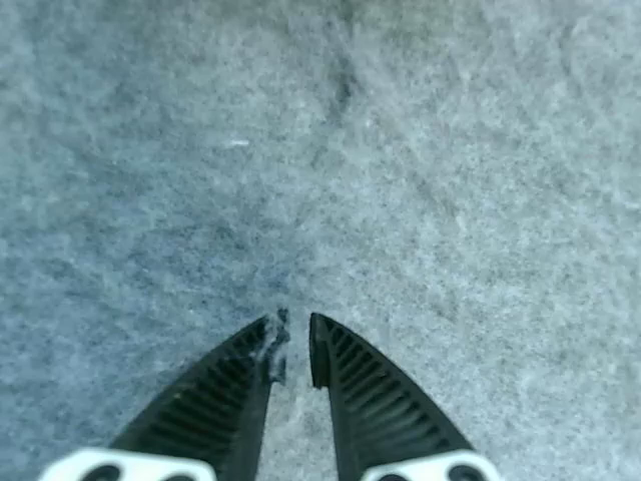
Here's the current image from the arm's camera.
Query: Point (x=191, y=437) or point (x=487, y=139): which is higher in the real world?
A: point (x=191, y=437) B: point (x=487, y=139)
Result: A
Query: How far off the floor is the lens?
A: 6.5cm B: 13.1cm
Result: B
